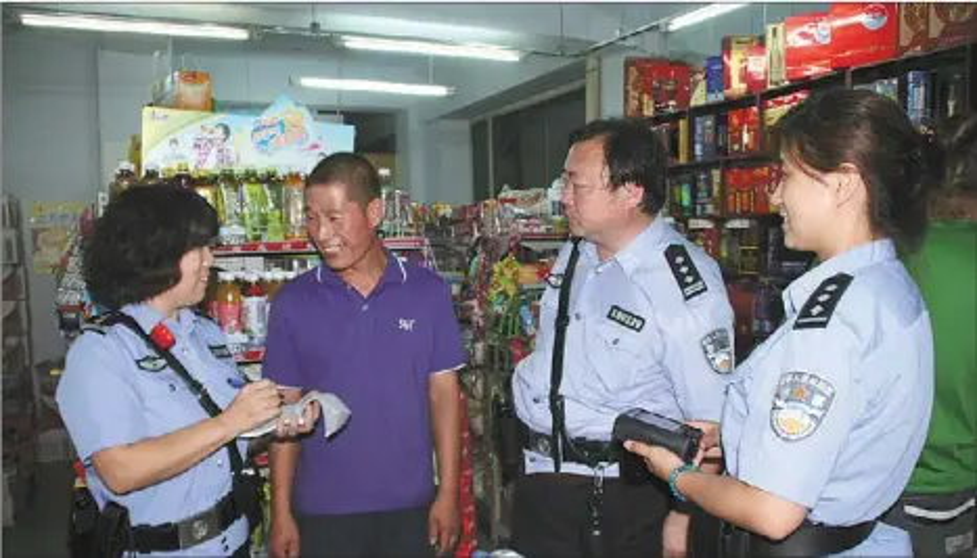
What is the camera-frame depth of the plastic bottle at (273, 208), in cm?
358.8
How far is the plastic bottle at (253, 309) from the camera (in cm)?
341.8
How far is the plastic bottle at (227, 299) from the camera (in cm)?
341.5
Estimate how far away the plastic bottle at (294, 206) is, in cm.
357.8
